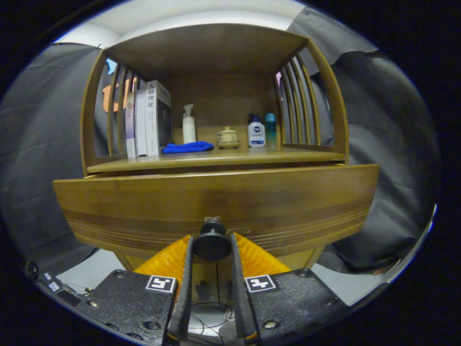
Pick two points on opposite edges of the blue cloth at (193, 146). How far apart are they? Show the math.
Real size ≈ 15.7 cm
Opposite edges: (163, 148), (213, 145)
Size in the image = sqrt((213 - 163)^2 + (148 - 145)^2) = 50 px
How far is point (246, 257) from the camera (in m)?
0.101
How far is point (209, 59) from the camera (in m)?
0.371
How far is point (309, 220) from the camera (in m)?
0.170
